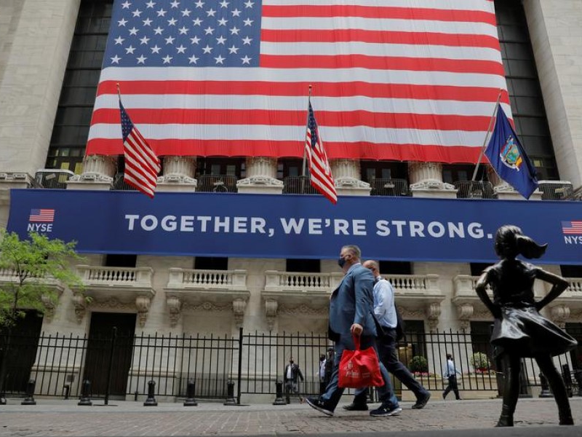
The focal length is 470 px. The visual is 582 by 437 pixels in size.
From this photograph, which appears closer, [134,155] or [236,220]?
[134,155]

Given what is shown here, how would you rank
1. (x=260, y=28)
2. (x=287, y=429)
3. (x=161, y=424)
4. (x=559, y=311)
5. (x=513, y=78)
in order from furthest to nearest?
(x=513, y=78)
(x=260, y=28)
(x=559, y=311)
(x=161, y=424)
(x=287, y=429)

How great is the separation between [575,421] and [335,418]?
250 centimetres

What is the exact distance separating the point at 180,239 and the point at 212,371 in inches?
236

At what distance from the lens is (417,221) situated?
22015mm

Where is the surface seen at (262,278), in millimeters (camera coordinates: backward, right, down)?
(-22162, -1321, 2828)

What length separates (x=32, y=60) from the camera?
26.8 m

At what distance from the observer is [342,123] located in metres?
23.1

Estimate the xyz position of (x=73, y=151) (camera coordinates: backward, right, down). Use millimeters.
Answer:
(-26935, -12517, -3823)

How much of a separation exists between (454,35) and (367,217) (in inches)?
456

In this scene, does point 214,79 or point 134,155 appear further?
point 214,79

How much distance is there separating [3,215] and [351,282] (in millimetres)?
23073

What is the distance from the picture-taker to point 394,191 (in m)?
25.1

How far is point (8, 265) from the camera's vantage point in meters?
18.2

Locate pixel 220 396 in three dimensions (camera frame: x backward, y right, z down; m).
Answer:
(-18.79, -2.84, 7.11)

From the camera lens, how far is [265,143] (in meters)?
22.7

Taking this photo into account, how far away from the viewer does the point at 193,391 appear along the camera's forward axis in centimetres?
1221

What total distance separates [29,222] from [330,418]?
20393 mm

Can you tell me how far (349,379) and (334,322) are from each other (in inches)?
36.5

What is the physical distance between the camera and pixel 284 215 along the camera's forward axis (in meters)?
22.0

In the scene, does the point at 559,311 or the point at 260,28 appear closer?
the point at 559,311

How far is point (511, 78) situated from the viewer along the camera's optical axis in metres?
30.1

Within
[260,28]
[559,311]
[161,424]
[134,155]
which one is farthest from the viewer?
[260,28]
